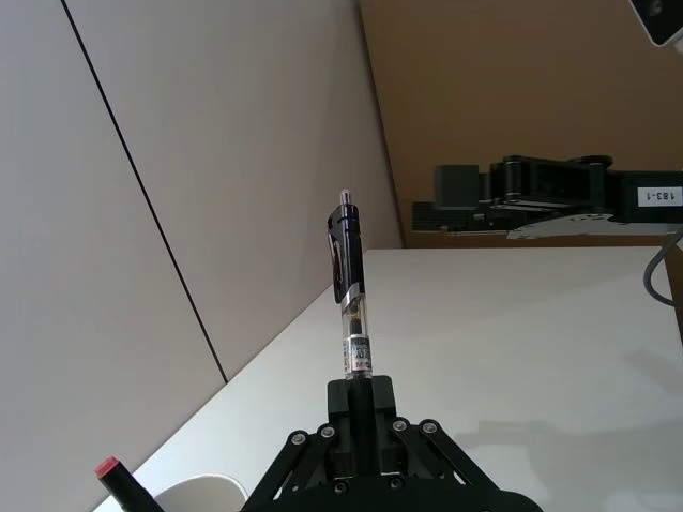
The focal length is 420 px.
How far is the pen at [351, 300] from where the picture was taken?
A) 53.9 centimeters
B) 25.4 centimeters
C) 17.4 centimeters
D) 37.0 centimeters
C)
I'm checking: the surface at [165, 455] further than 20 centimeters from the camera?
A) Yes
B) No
A)
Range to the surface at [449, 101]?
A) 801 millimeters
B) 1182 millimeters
A)
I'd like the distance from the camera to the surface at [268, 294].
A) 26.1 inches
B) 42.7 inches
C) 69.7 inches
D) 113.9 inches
A)
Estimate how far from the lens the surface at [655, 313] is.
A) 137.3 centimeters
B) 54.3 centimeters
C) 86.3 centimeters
B)
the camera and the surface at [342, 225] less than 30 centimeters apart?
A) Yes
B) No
A)
